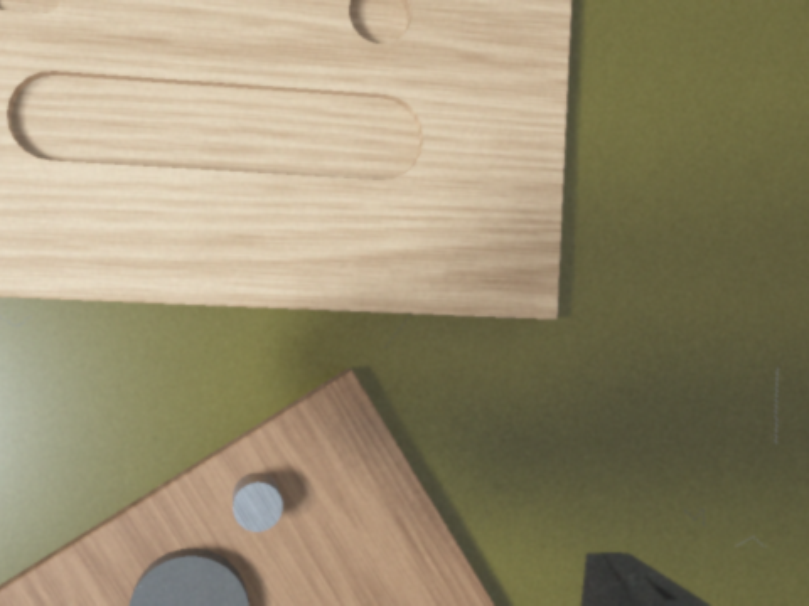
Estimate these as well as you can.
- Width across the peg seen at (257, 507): 0.5 inches
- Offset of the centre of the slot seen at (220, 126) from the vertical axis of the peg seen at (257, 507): 4.1 inches
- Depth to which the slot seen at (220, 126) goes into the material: 0.2 inches
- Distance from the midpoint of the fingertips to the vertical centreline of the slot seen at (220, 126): 3.5 inches
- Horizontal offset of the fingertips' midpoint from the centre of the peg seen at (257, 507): 0.6 inches
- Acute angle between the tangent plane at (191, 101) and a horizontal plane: 0°
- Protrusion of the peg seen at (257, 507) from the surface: 0.5 inches
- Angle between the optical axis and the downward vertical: 12°
